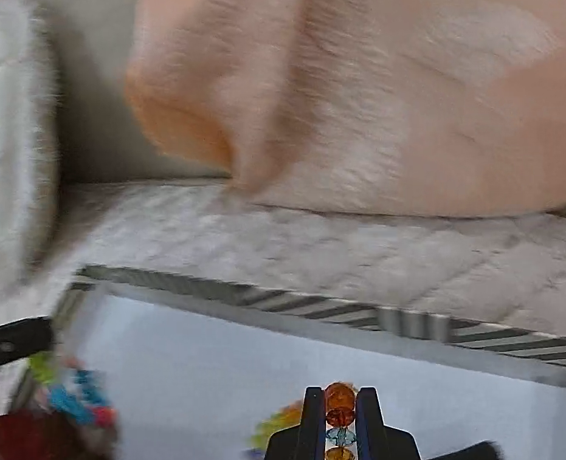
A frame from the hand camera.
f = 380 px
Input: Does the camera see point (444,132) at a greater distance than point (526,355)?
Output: Yes
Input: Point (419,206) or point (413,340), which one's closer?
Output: point (413,340)
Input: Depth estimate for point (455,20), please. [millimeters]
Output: 141
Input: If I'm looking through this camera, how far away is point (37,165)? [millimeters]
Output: 302
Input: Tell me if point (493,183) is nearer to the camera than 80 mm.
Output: No
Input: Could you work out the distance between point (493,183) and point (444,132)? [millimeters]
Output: 37
